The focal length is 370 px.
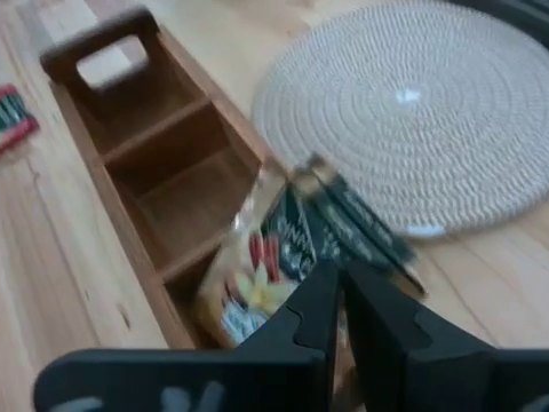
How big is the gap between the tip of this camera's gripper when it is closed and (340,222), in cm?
2.4

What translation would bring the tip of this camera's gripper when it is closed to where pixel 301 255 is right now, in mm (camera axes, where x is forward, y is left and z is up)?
(22, 10, 2)

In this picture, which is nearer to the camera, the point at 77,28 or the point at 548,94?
the point at 548,94

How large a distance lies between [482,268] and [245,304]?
12.0 centimetres

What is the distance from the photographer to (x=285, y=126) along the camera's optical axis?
237mm

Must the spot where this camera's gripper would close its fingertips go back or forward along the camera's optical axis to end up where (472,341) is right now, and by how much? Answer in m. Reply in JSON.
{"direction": "back", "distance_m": 0.050}

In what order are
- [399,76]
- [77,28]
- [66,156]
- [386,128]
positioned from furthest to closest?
[77,28] > [66,156] > [399,76] > [386,128]

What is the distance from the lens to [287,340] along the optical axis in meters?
0.06

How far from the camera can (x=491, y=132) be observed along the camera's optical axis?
20.5 cm

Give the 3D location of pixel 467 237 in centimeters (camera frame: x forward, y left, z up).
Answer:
(18.3, -9.9, -1.6)

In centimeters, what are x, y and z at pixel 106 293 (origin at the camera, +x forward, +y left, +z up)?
(21.0, 9.1, -4.8)

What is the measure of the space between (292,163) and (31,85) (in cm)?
24.5

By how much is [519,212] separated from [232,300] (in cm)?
15.0

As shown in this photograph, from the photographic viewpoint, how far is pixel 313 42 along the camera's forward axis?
27.4cm

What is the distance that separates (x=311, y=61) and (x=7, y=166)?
0.23 m

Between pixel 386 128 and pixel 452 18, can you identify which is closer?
pixel 386 128

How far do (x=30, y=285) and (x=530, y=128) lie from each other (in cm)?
29.9

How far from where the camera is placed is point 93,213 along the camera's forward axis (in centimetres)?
24.0

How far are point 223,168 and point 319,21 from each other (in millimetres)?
160

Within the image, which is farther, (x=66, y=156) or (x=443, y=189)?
(x=66, y=156)

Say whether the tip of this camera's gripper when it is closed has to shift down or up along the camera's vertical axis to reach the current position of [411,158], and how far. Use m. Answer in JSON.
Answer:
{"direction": "up", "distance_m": 0.046}

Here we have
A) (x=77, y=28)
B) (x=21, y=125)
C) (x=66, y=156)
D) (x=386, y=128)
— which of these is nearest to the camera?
(x=386, y=128)

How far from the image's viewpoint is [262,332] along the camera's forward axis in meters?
0.06

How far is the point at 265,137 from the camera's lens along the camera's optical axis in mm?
236

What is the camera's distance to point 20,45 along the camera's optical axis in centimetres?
35.6

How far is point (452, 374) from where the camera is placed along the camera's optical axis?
4.3 centimetres

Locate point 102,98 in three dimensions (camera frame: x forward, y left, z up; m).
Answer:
(0.250, 0.111, 0.069)
